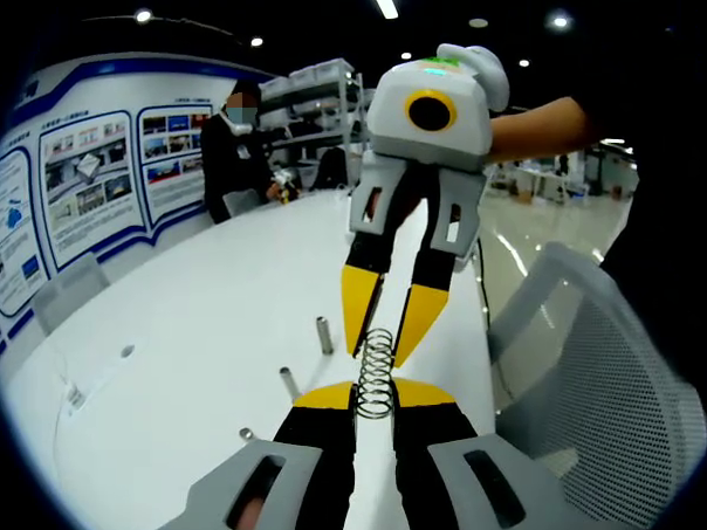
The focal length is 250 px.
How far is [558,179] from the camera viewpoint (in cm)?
344.8

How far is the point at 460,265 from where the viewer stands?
5.26 inches

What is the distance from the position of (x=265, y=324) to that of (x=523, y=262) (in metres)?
2.523

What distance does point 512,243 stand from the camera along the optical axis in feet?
8.222

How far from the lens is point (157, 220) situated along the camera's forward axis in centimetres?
166.8

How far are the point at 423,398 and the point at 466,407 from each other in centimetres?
19.4

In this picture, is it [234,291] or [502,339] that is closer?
[502,339]

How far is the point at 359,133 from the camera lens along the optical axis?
2.582 metres

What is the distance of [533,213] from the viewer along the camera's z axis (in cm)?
339.2

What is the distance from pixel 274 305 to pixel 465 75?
44.2 cm

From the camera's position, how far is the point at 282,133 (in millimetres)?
2102

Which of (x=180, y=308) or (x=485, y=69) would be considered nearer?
(x=485, y=69)

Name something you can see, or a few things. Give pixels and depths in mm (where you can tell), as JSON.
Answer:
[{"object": "pins", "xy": [323, 334], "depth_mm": 307}, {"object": "spring", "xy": [376, 374]}]

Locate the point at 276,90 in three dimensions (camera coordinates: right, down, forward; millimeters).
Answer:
(-847, -1866, 2091)

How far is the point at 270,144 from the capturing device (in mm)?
2132

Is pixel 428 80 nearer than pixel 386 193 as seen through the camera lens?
Yes

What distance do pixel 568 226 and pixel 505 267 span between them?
2133 mm

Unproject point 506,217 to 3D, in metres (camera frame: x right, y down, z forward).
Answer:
(2.440, -0.778, 3.388)
